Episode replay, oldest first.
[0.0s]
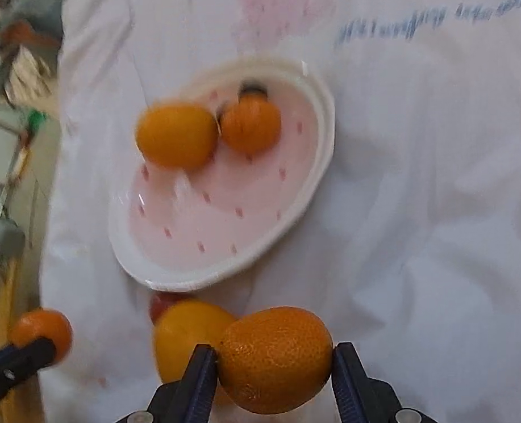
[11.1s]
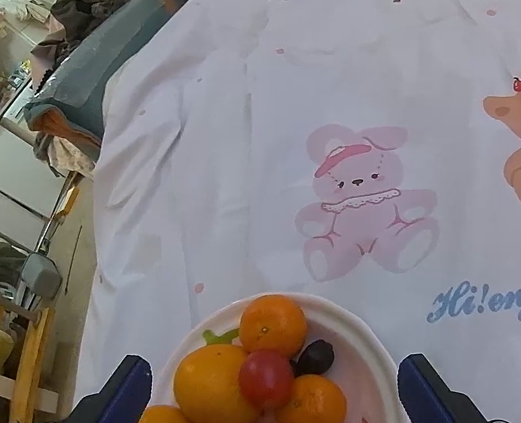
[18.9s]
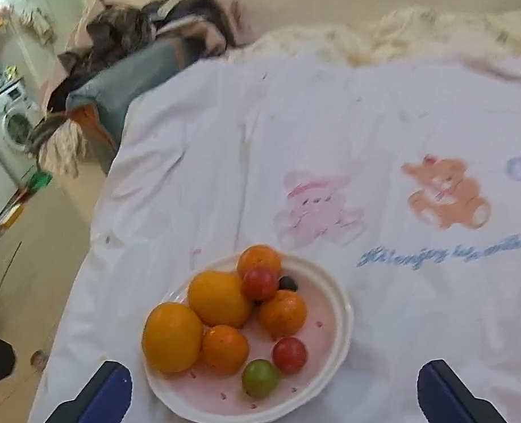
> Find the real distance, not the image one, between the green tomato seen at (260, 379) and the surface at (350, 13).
They're about 164.2 centimeters apart.
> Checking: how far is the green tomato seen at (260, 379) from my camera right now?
That's 26.0 centimeters.
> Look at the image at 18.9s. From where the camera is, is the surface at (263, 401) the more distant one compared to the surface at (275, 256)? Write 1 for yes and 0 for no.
0
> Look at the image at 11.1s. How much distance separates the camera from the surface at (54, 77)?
I'd say 44.1 centimeters.
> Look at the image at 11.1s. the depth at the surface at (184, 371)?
Looks like 20.5 centimeters.
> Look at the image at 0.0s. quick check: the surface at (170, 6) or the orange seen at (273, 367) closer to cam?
The orange seen at (273, 367), it seems.
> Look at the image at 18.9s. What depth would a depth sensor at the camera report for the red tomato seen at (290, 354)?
Maybe 27.2 centimeters.
